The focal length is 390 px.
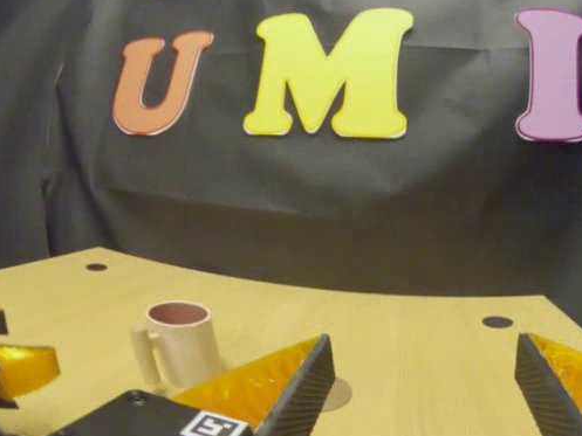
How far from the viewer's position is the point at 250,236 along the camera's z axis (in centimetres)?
81.2

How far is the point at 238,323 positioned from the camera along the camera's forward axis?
0.614 metres

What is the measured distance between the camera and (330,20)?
70.0 centimetres

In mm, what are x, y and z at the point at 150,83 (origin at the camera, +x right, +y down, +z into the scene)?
(-408, -374, 907)

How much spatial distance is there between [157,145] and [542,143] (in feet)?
2.822

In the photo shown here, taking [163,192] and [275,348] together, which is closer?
[275,348]

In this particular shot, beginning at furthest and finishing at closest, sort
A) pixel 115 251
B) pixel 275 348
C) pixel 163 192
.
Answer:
pixel 115 251, pixel 163 192, pixel 275 348

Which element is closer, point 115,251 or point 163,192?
point 163,192

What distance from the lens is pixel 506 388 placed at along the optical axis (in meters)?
0.353

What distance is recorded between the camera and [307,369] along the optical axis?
12.8 centimetres

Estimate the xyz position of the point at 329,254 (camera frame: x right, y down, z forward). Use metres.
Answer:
(0.075, 0.082, 0.752)

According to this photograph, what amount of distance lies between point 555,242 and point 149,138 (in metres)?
0.963

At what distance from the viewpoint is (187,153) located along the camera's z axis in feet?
2.791

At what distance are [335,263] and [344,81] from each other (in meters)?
0.412

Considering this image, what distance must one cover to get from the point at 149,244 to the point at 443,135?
76.3cm

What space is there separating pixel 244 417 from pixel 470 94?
0.672m

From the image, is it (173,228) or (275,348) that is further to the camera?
(173,228)

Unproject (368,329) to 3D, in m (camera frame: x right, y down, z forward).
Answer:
(0.112, 0.205, 0.577)

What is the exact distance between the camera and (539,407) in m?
0.094

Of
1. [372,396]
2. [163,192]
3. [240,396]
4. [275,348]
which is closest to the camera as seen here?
[240,396]

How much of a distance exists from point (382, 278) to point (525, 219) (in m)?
0.311

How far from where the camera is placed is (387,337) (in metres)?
0.541

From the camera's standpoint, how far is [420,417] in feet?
1.099
